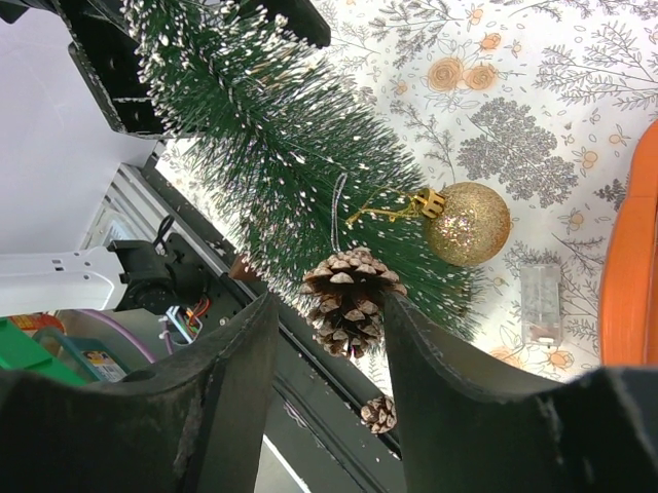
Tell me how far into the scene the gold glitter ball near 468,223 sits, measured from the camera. roughly 168 millimeters
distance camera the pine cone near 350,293 roughly 140 millimeters
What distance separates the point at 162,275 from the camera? roughly 509 millimeters
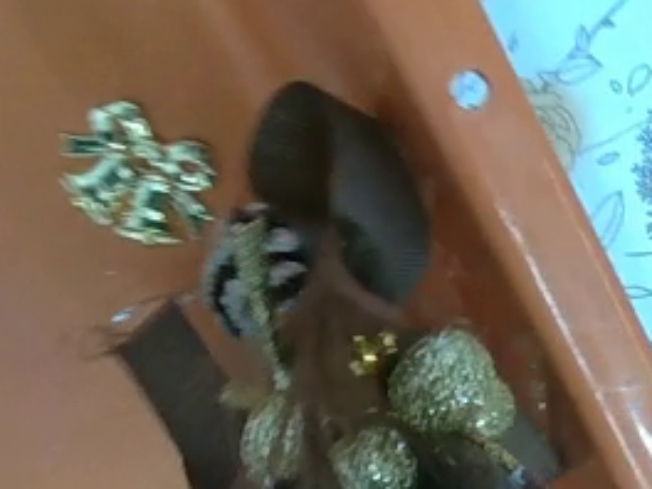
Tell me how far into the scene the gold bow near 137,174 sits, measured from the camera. roughly 251 millimeters
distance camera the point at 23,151 roughly 252 millimeters
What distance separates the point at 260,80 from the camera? roughly 249 millimeters
